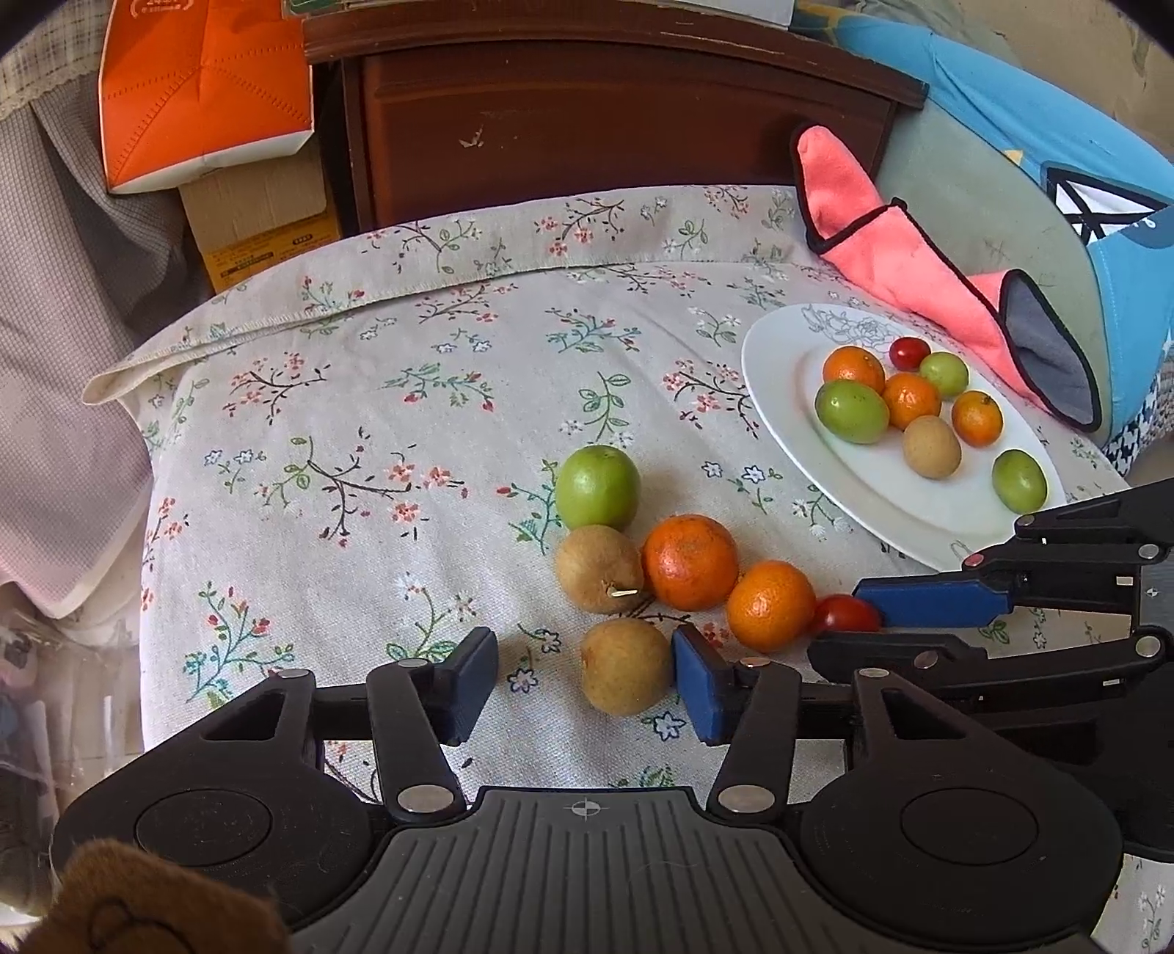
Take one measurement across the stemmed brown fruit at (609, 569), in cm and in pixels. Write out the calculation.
Physical size ≈ 2.7 cm
Endpoints: (556, 576), (641, 565)
Apparent size = √((641 - 556)² + (576 - 565)²) = 86 px
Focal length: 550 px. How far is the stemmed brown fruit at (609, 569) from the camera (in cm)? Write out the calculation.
Depth = focal length · physical size / apparent size = 550 · 2.7 / 86 = 17.3 cm
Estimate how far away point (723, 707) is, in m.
0.103
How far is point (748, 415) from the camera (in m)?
0.250
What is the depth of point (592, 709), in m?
0.163
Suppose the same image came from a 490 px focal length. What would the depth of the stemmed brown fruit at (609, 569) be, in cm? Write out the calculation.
Depth = focal length · physical size / apparent size = 490 · 2.7 / 86 = 15.4 cm
